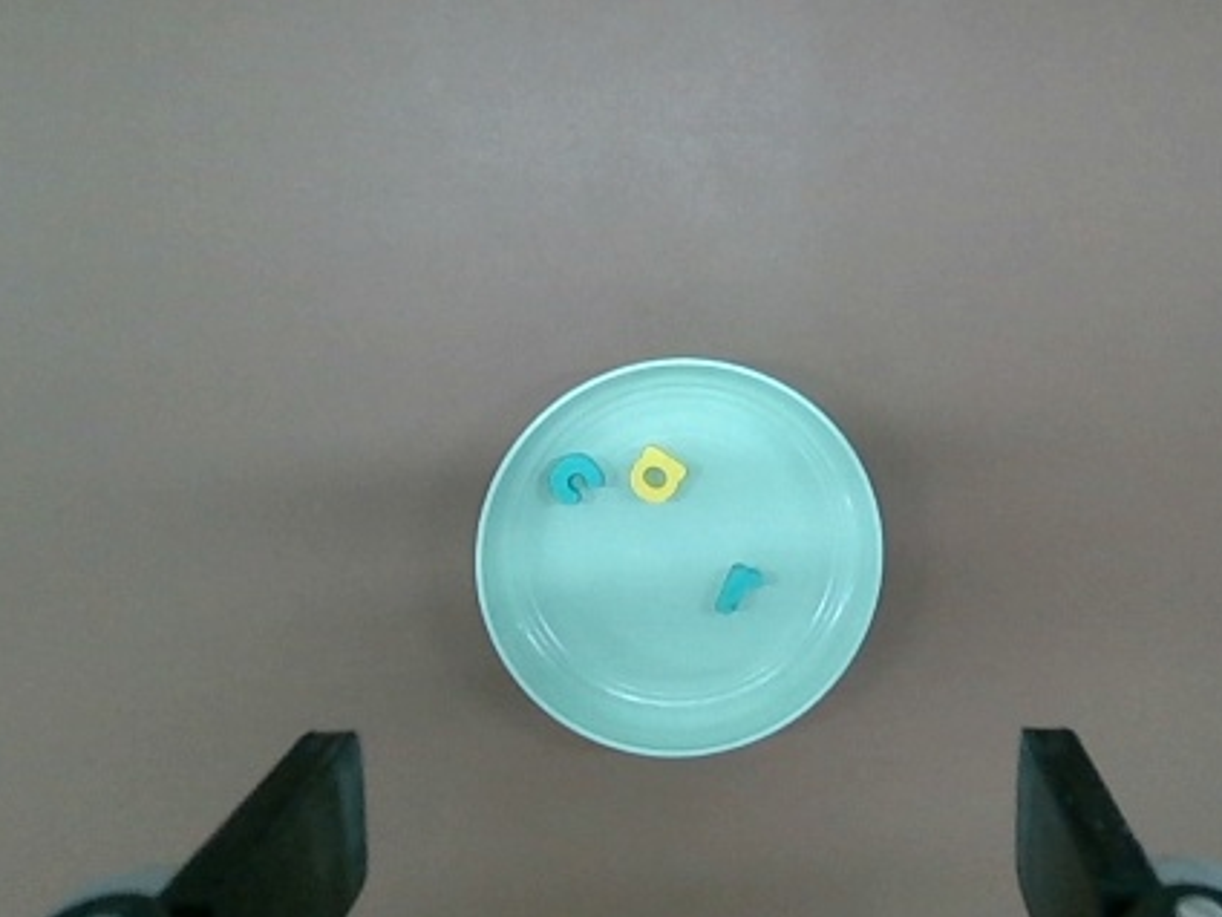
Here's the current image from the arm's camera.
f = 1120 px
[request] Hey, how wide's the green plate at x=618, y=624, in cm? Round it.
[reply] about 20 cm
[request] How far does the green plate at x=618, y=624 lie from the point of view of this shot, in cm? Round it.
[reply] about 56 cm
